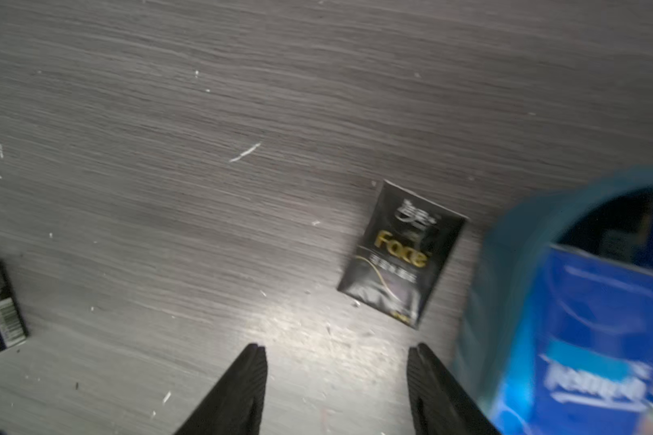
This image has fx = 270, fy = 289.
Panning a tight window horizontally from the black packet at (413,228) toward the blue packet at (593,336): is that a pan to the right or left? Right.
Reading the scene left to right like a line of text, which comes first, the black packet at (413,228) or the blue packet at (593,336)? The black packet.
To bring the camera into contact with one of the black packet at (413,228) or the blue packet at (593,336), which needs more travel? The black packet.
